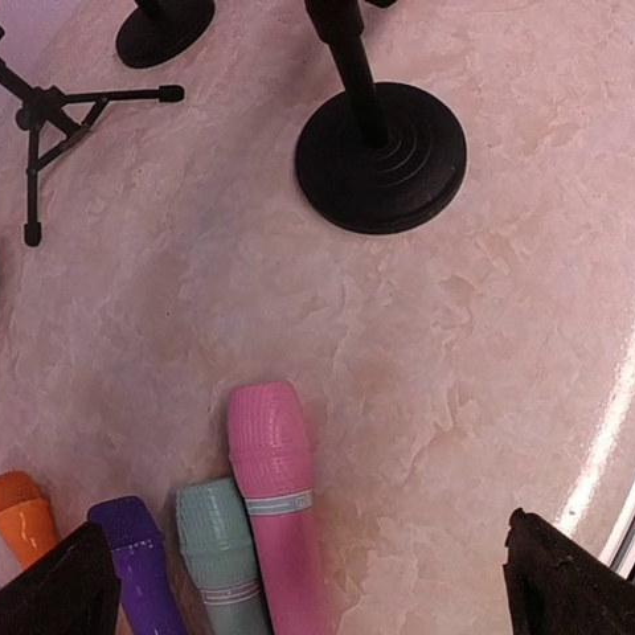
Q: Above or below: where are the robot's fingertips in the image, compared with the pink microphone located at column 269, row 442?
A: In the image, the robot's fingertips are below the pink microphone located at column 269, row 442.
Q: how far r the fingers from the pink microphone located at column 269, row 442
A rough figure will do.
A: 14 centimetres from the fingertips.
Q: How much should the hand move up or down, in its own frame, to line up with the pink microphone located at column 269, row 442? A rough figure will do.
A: Move the gripper 7 centimetres down.
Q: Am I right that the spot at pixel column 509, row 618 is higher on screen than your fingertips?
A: No.
